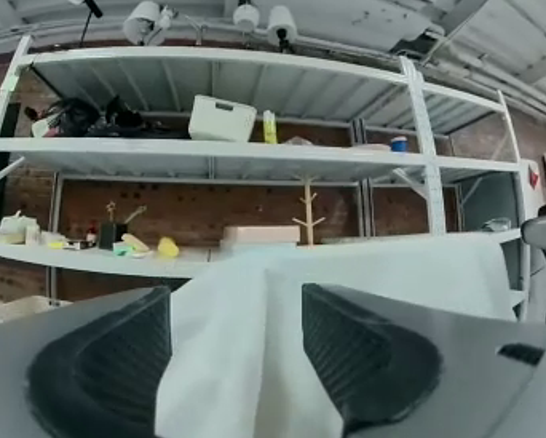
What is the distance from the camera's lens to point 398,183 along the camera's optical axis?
1696 mm

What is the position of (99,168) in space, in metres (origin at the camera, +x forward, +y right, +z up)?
(1.017, -0.876, 0.229)

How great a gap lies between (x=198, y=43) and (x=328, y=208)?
122.8cm

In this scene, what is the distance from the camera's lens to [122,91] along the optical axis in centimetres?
100.8

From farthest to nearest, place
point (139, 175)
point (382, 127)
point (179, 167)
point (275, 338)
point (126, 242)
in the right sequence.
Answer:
point (382, 127) > point (139, 175) > point (179, 167) > point (126, 242) > point (275, 338)

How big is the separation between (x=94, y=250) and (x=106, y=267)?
0.771 ft

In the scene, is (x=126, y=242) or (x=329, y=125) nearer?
(x=126, y=242)

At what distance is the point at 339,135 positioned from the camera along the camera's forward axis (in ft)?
5.275

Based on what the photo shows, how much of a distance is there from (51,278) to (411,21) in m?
2.923

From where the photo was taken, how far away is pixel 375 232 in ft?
5.491

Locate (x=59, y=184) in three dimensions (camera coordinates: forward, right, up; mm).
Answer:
(1107, -1265, 155)

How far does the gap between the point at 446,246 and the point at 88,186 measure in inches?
63.56

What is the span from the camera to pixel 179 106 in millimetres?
1231

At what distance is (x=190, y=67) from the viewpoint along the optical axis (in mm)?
881

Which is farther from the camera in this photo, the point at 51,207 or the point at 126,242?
the point at 51,207

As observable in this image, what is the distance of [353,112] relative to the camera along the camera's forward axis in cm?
144.9

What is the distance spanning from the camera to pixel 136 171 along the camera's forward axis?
44.63 inches

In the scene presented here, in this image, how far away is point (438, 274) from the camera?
15.3 centimetres

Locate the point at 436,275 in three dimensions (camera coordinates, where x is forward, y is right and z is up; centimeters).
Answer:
(15.3, 11.0, -4.1)

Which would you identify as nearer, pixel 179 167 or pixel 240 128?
pixel 240 128

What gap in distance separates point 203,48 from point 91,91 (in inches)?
28.59

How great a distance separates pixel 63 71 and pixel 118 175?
64.6 centimetres

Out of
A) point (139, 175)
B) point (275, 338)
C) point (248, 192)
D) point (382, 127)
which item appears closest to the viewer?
point (275, 338)
